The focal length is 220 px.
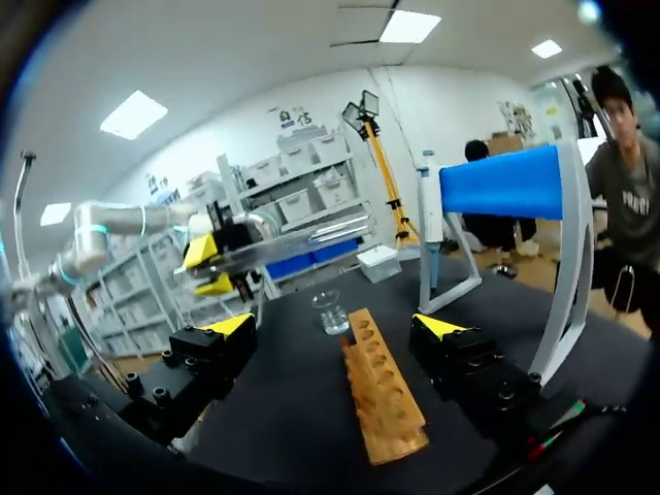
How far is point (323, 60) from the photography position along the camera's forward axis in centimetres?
184.5

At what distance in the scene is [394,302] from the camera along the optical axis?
49.1cm

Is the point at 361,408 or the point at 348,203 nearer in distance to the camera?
the point at 361,408

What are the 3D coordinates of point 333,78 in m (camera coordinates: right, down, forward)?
(-0.012, -2.067, 2.200)

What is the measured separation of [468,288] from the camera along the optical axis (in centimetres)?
40.1

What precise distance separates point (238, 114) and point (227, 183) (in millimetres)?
1104

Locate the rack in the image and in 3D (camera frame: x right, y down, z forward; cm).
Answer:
[381,396], at (4.6, 15.4, 17.3)

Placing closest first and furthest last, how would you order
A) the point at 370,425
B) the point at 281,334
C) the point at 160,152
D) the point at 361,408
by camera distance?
1. the point at 370,425
2. the point at 361,408
3. the point at 281,334
4. the point at 160,152

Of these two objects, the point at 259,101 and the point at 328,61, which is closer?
the point at 328,61

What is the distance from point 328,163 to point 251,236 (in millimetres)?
1719

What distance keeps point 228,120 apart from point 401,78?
2.37m

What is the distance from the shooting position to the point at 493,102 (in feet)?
8.19

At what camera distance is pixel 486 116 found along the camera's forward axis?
2510 mm

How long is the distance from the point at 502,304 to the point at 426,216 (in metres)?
0.24

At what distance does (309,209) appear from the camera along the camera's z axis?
74.99 inches

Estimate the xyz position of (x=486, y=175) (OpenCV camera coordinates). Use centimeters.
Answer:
(18.4, -8.0, 20.9)

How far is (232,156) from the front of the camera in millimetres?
2210

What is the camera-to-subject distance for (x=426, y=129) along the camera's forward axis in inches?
96.31
